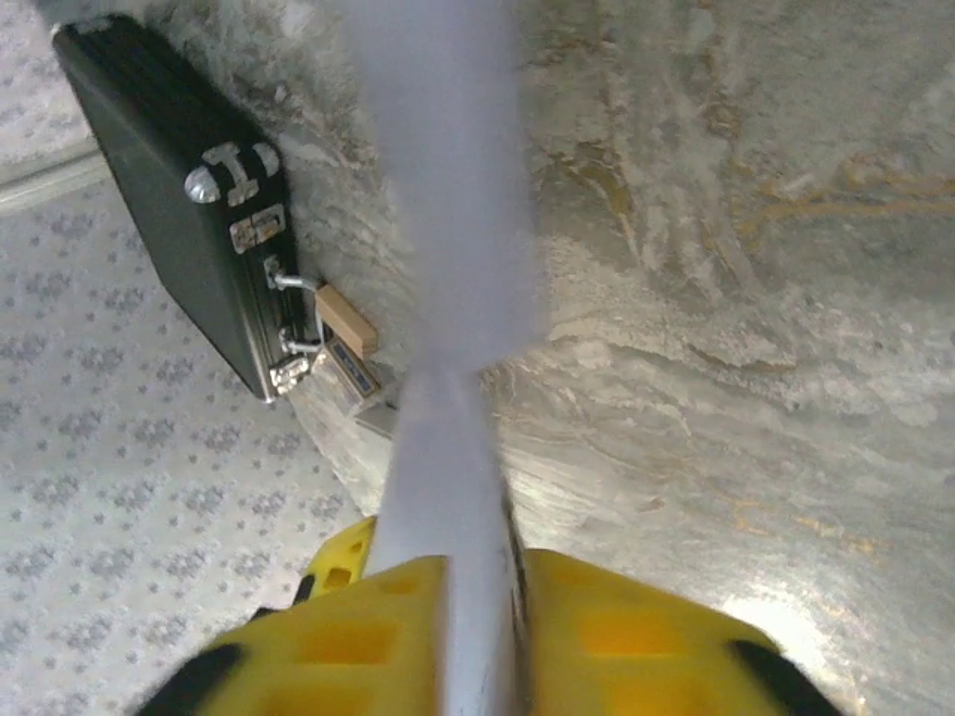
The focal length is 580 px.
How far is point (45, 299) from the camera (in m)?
0.752
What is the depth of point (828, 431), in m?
0.199
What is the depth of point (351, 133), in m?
0.319
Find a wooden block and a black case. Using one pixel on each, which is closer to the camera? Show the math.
Wooden block: at (336, 312), depth ~ 45.2 cm
Black case: at (200, 175), depth ~ 36.5 cm
Comparison: 36.5 < 45.2
Closer: black case
